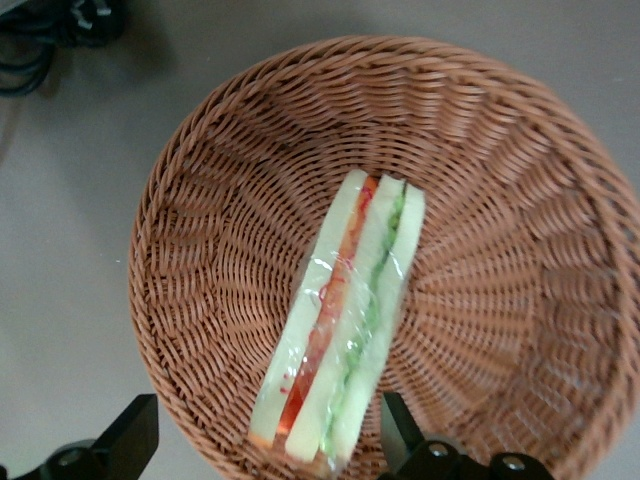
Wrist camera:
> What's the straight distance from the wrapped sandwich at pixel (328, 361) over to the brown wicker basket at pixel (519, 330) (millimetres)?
around 118 mm
